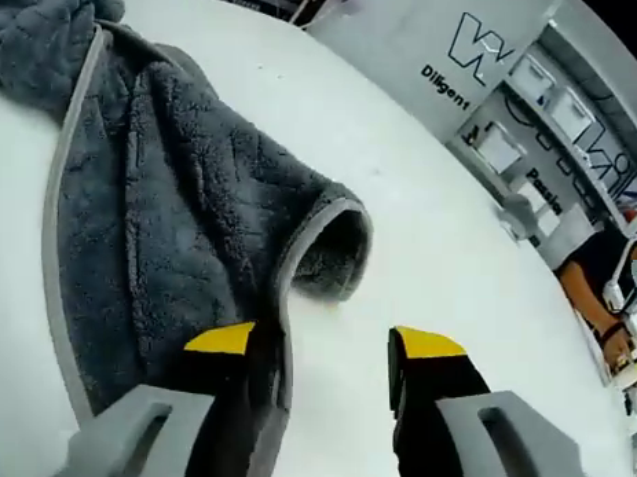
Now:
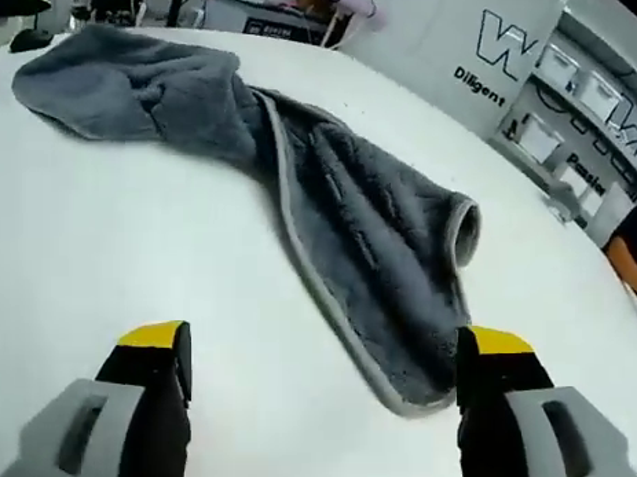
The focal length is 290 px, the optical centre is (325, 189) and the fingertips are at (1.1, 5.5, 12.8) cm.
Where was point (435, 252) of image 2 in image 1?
[262, 282]
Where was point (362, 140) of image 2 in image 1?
[192, 86]
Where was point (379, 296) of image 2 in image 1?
[128, 331]
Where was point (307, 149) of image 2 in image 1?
[128, 97]
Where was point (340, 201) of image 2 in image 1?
[132, 172]
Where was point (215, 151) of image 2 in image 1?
[36, 100]
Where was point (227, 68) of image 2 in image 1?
out of view
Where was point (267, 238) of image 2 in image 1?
[35, 208]
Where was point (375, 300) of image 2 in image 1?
[126, 336]
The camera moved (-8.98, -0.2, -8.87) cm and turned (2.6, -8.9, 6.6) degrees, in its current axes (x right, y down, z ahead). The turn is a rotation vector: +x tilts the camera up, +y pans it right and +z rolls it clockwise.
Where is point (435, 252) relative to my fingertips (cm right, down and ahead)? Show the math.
Match in image 1: (262, 282)
Lens distortion: too large to triangulate
Depth ~ 21.4 cm
Right of the camera ~ 8.7 cm
Down from the camera ~ 5.0 cm
From the fingertips = (right, down, depth) - fingertips = (8.7, 5.0, 21.4) - (1.1, 5.5, 12.8) = (7.6, -0.5, 8.6) cm
Between the fingers? no
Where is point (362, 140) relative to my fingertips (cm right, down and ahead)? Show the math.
Match in image 1: (192, 86)
Lens distortion: too large to triangulate
Depth ~ 24.6 cm
Right of the camera = (x - centre x) * depth / focal length = (362 - 325) * 24.6 / 290 = 3.1 cm
Down from the camera = (y - centre y) * depth / focal length = (140 - 189) * 24.6 / 290 = -4.2 cm
From the fingertips = (right, down, depth) - fingertips = (3.1, -4.2, 24.6) - (1.1, 5.5, 12.8) = (2.0, -9.7, 11.8) cm
Between the fingers? no
